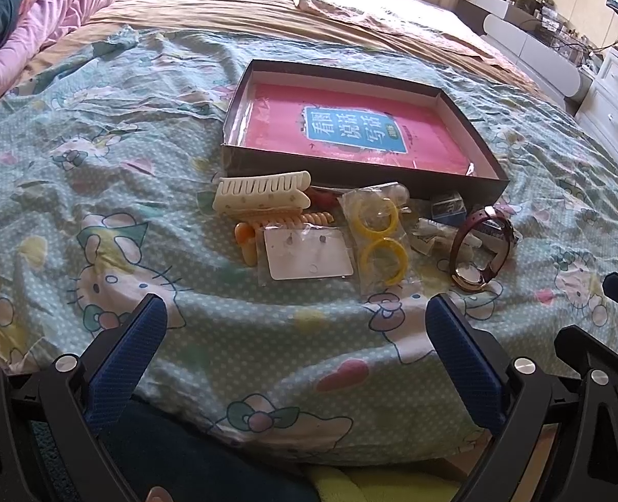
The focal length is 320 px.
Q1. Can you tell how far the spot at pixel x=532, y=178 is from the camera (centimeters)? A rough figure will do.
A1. 38 centimeters, roughly.

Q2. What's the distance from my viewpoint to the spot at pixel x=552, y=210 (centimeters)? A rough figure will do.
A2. 34 centimeters or so.

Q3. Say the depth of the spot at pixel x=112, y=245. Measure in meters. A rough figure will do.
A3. Somewhere near 0.21 meters.

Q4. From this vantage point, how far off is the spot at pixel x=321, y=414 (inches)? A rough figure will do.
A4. Its depth is about 8 inches.

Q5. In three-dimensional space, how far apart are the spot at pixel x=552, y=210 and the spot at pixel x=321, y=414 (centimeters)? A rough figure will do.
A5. That's roughly 39 centimeters.

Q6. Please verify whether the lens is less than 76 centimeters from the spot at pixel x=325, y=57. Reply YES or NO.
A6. YES

